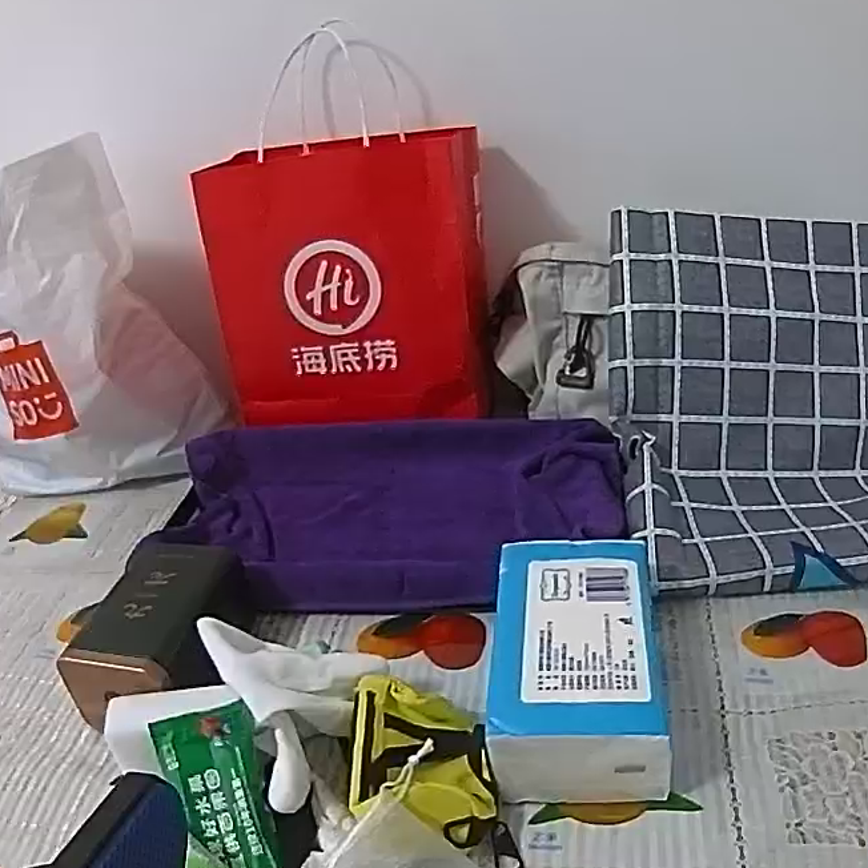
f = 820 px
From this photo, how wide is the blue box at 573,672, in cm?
Around 8.8 cm, I'd say.
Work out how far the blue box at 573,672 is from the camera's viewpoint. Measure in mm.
I'd say 412 mm.
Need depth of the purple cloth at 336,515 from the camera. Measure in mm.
It's 641 mm away.
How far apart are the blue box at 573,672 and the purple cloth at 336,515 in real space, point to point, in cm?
roughly 30.3 cm
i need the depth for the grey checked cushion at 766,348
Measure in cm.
I'd say 61.9 cm.
